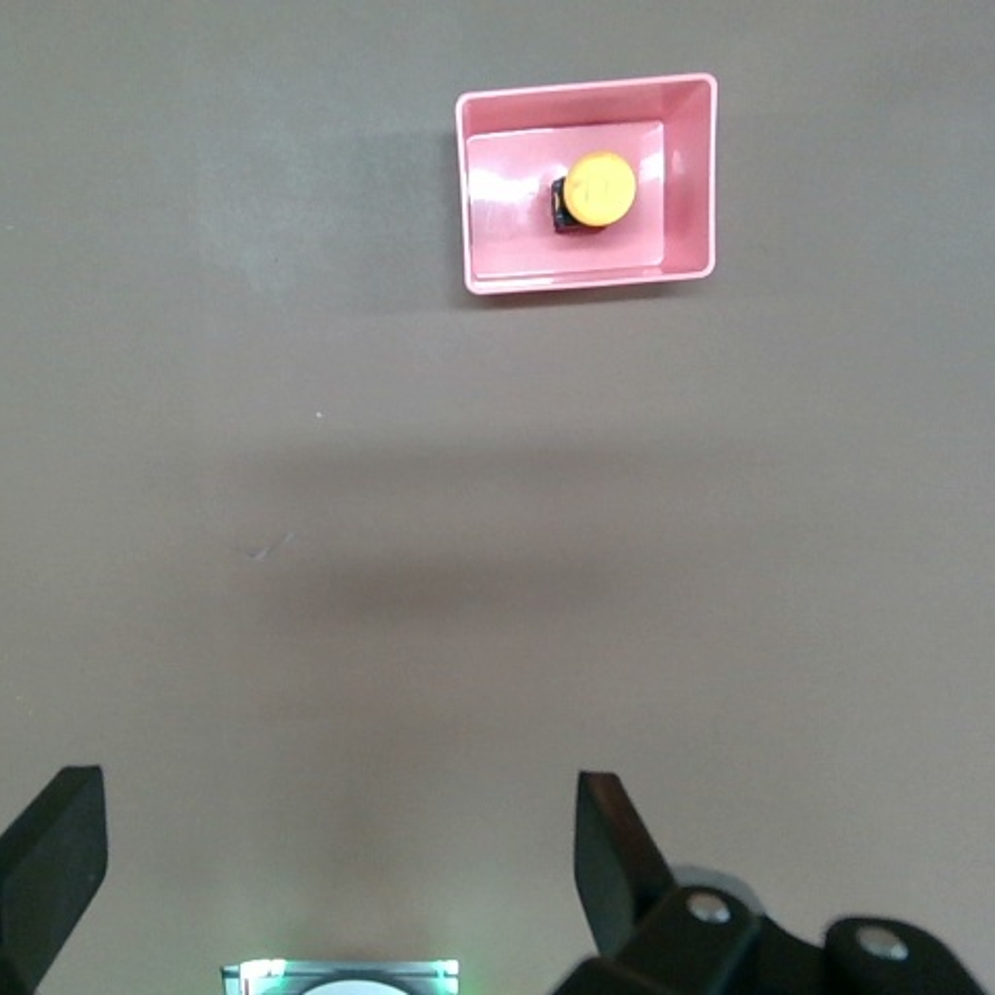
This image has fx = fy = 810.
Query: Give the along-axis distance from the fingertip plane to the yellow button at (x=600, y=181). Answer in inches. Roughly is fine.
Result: 12
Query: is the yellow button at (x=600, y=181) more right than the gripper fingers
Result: yes
